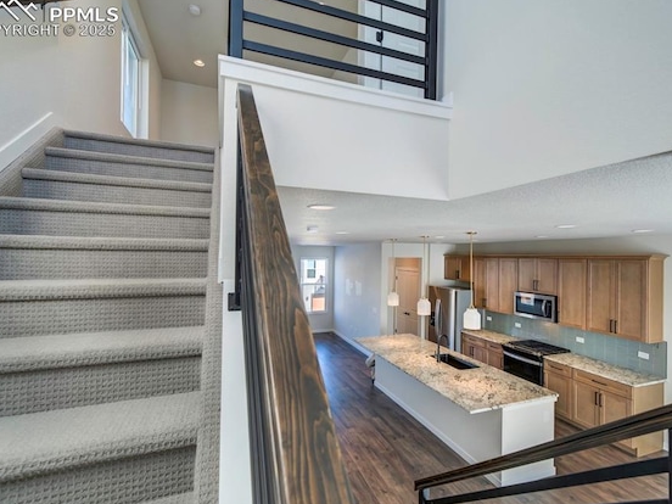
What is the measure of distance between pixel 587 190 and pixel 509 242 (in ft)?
17.1

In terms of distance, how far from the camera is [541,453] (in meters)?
1.06

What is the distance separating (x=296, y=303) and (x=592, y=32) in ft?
3.74

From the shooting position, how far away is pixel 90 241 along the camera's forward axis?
1589 mm

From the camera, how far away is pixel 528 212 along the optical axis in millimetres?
1868

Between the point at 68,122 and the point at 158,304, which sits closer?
the point at 158,304

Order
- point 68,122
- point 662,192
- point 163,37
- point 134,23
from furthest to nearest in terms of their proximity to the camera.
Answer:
point 163,37 > point 134,23 > point 68,122 > point 662,192

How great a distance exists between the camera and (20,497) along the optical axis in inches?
36.6

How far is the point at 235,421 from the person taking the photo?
1.03 m

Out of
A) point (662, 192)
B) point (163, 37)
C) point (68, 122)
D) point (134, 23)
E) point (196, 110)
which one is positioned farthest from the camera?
point (196, 110)

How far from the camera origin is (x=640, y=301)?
383 cm

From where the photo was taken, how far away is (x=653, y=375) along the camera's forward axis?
3863mm

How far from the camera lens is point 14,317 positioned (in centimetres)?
132

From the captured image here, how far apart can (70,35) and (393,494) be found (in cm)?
460

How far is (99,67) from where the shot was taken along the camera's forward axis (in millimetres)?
2955

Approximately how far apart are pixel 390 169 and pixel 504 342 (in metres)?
5.13

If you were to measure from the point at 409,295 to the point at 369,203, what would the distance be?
5.77m

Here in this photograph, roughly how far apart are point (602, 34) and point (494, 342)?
18.0ft

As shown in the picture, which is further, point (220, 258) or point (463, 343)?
point (463, 343)

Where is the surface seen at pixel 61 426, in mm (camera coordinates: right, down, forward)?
(-812, 520, 1058)

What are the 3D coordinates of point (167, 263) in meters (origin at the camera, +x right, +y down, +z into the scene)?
(-0.81, 0.06, 1.70)

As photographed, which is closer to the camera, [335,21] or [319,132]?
[319,132]

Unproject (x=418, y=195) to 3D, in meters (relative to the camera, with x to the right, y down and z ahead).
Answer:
(0.37, -0.25, 1.47)
